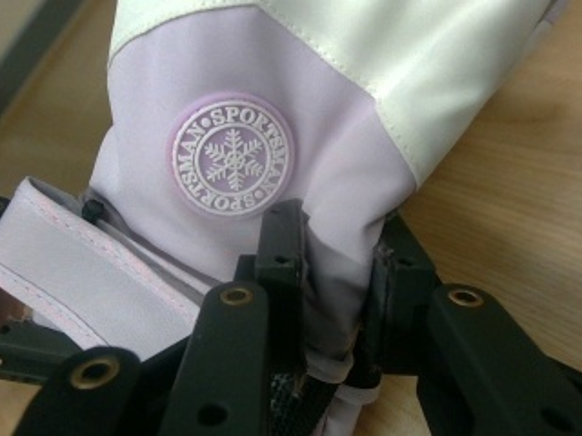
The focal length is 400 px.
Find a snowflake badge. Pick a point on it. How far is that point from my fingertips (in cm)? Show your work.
Where the fingertips would meet: pixel (319, 240), depth ≈ 11.2 cm
Snowflake badge: pixel (231, 144), depth ≈ 8.5 cm
Ahead = object depth − fingertip depth = 8.5 − 11.2 = -2.7 cm
Right of the fingertips ≈ -2.1 cm
Down from the fingertips ≈ -2.2 cm
Total distance = √(ahead² + right² + down²) = √((-2.7)² + (-2.1)² + (-2.2)²) = 4.1 cm
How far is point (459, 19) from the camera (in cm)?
7.1
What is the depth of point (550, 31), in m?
0.17
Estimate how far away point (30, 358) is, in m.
0.12
